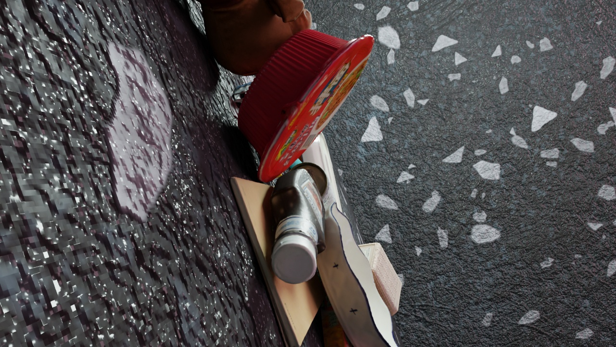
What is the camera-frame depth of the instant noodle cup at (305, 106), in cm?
48.2
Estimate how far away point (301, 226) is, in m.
0.417
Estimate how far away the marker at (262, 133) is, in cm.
55.5
